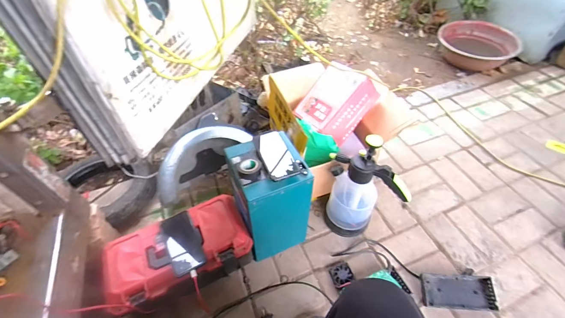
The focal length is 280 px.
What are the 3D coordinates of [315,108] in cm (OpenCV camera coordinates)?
(10.9, -16.5, 90.8)

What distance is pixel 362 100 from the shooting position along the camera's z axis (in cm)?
85.7

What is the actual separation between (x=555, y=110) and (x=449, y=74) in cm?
45.6

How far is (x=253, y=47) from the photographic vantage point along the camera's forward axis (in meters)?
1.528

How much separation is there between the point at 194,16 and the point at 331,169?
582 millimetres

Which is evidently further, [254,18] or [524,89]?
[524,89]

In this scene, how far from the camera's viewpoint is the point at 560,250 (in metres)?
0.796

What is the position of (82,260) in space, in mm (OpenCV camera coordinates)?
(-465, 236, 646)

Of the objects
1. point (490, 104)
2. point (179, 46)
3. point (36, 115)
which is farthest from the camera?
point (490, 104)

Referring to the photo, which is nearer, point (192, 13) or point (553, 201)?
point (192, 13)

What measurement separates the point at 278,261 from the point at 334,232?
7.87 inches

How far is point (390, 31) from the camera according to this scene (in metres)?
1.724

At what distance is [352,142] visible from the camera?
92.1 cm

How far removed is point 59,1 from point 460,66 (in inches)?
65.11

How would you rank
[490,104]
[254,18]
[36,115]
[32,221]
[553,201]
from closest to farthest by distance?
[36,115] → [32,221] → [553,201] → [254,18] → [490,104]

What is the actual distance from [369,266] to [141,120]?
735 millimetres

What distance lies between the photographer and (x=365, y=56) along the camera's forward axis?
5.216ft

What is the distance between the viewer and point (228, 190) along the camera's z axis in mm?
1026

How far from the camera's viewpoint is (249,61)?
151.3 centimetres

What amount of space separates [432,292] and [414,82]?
1.032m

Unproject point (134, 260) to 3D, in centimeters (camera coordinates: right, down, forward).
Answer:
(-36.5, 25.1, 68.6)

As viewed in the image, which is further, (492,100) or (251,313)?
(492,100)

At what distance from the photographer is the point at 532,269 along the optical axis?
788 millimetres
